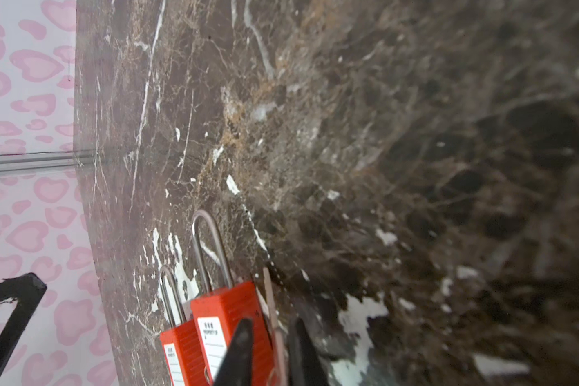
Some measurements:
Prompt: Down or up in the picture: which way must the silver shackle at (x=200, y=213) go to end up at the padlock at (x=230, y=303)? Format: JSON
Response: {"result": "down"}

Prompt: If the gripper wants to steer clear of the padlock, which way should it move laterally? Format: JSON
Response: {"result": "right"}

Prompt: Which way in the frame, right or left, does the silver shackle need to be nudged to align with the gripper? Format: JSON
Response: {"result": "right"}

